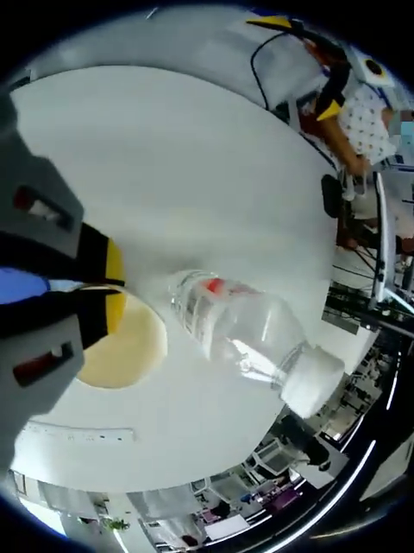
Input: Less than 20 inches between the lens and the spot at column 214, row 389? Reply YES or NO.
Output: YES
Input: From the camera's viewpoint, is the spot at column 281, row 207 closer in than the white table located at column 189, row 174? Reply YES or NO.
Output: NO
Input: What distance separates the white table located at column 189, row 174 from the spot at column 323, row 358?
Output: ~8.0 inches
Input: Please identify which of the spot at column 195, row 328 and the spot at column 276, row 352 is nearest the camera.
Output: the spot at column 276, row 352
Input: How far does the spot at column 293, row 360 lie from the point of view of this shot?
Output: ~2.7 inches
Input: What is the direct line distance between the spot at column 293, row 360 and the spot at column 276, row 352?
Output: ~0.4 inches
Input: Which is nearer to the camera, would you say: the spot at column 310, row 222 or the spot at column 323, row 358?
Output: the spot at column 323, row 358
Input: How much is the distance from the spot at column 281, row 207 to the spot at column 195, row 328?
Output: ~9.0 inches
